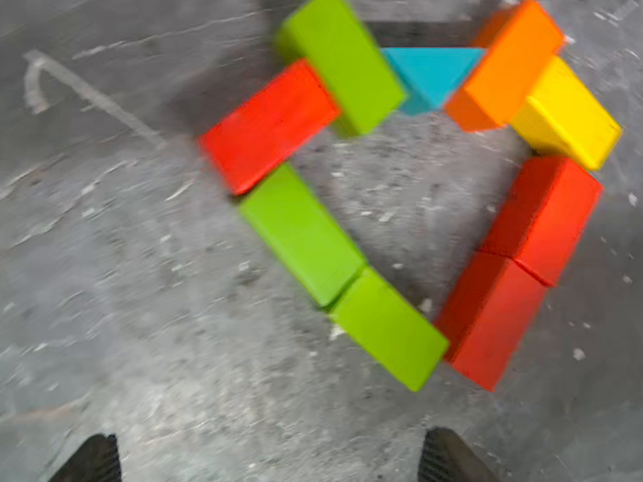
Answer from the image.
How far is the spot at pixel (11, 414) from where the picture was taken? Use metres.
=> 0.202 m
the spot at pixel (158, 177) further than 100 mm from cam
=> yes
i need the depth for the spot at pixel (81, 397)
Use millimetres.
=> 212 mm
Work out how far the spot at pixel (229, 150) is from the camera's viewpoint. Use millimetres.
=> 195 mm
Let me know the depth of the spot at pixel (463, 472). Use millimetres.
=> 83 mm
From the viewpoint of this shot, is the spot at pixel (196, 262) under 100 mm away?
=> no
